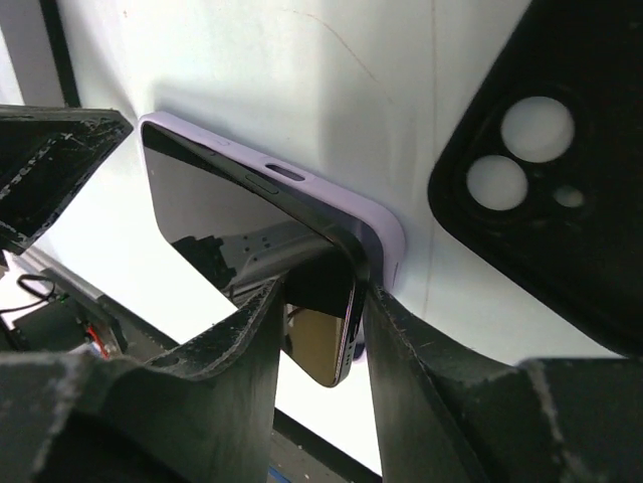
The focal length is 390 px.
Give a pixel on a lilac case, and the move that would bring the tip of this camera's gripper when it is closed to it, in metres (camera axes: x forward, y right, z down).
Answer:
(388, 227), offset (-0.014, 0.025, -0.020)

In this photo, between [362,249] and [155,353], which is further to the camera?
[155,353]

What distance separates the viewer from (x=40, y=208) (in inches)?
7.87

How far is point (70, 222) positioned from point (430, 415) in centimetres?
42.1

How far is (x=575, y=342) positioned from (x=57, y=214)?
23.8cm

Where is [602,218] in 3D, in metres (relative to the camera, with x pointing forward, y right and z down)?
(0.095, 0.069, -0.004)

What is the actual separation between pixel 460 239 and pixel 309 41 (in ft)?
0.272

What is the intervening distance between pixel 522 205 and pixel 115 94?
227 millimetres

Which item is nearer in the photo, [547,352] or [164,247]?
[547,352]

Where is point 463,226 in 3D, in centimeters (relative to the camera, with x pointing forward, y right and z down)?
(11.7, 4.3, -0.3)

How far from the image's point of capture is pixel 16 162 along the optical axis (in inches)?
7.37

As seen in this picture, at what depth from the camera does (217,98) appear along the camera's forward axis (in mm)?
176

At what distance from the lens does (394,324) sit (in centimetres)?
9.7

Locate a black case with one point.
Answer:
(543, 171)

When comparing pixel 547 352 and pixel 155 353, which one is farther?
pixel 155 353

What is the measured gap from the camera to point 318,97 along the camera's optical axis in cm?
14.1

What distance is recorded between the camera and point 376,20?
0.117m

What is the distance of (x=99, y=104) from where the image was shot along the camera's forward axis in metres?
0.248

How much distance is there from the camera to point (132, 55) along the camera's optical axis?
0.672 feet
